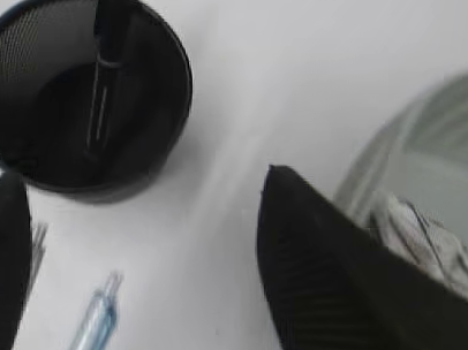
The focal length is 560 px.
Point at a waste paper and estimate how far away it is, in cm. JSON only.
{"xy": [425, 237], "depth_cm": 26.4}
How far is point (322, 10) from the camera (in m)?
0.314
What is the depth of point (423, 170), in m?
0.292
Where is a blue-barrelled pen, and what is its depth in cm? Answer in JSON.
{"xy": [89, 331], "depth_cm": 27.9}
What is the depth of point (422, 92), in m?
0.306
